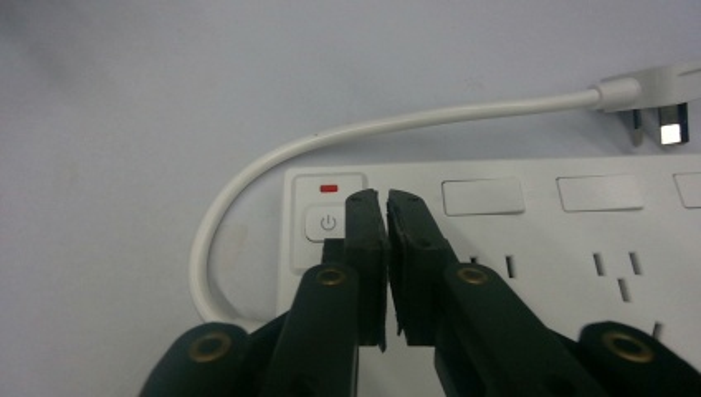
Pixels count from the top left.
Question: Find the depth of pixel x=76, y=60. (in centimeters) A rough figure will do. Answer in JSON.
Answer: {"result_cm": 20}

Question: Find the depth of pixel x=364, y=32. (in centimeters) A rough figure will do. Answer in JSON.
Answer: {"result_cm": 20}

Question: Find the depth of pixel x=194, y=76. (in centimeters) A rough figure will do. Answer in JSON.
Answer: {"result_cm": 19}

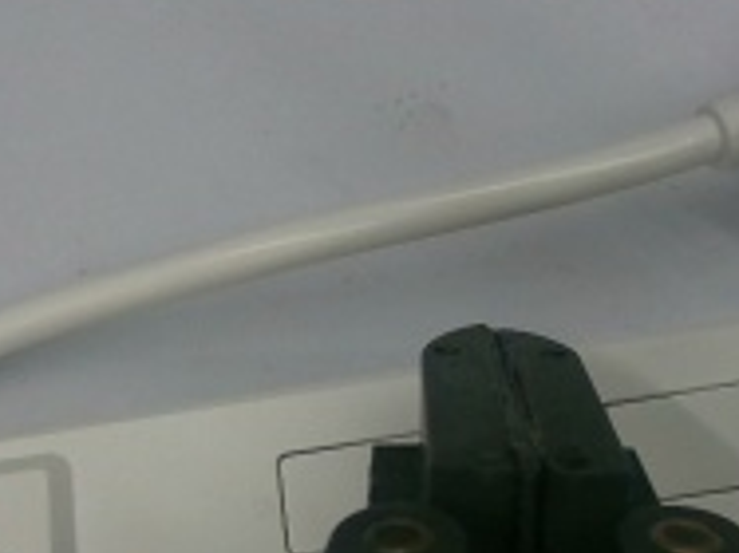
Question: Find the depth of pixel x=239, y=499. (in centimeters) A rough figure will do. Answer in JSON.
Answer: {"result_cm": 11}

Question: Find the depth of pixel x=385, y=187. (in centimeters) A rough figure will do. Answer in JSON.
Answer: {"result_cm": 16}

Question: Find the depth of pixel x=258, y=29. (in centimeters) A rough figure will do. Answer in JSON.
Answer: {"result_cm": 17}

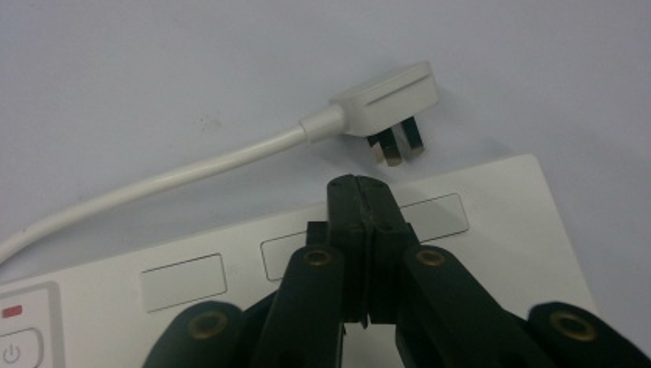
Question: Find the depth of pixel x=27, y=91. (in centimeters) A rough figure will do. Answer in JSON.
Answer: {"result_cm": 16}

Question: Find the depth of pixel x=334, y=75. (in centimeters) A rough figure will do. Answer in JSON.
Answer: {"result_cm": 16}

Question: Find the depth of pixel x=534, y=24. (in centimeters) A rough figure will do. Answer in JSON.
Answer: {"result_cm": 16}

